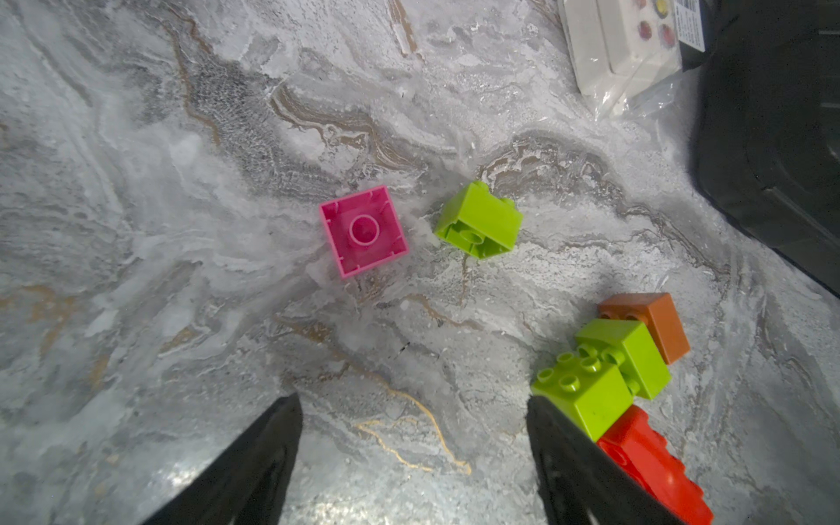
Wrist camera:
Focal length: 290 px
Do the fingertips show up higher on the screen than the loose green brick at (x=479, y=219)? no
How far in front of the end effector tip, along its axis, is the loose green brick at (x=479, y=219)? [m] 0.07
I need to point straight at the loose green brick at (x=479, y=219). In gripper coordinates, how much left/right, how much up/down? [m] 0.03 right, 0.04 up
